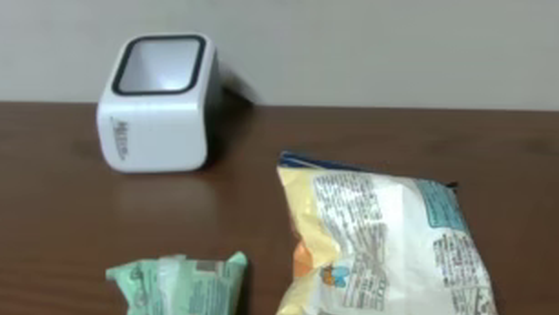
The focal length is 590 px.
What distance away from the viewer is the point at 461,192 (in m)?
0.447

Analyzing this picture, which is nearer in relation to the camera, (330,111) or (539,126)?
(539,126)

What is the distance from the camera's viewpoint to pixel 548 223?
39.6cm

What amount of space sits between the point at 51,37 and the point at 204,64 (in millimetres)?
221

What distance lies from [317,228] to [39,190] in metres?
0.276

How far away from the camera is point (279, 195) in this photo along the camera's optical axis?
1.552 feet

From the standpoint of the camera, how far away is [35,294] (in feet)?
1.309

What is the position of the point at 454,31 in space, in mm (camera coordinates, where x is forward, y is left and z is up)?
(557, -169, 121)

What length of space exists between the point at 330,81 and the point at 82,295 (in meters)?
0.327

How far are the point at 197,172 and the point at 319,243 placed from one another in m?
0.206

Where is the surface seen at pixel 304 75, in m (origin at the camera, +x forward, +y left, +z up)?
(0.617, -0.029, 0.083)

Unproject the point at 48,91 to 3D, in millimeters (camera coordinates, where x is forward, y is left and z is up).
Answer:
(703, 247, 70)

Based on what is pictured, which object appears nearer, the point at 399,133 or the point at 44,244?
the point at 44,244

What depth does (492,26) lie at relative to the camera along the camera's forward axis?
54.5 centimetres

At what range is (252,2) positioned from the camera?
59.5 centimetres

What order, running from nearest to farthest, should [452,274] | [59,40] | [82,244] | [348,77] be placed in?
1. [452,274]
2. [82,244]
3. [348,77]
4. [59,40]

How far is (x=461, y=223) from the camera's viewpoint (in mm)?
337

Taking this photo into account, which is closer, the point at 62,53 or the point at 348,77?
the point at 348,77

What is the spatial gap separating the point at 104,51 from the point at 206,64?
0.176m

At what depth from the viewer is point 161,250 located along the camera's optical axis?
42.5cm

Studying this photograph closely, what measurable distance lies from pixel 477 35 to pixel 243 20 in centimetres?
23.0

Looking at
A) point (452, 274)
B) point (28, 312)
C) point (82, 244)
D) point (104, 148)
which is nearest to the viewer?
point (452, 274)

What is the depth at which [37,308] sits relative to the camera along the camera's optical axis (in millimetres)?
386
